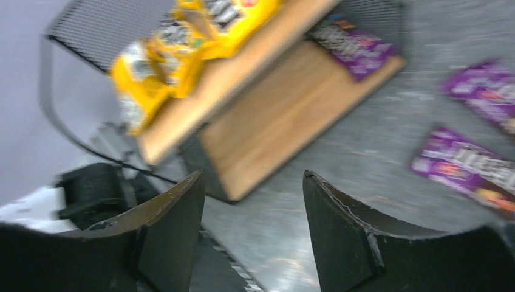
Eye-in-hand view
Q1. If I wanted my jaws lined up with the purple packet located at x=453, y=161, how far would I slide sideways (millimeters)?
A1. right by 199

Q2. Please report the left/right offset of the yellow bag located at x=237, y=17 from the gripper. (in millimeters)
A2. left by 15

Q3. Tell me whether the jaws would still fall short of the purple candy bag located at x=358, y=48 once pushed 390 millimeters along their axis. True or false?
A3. False

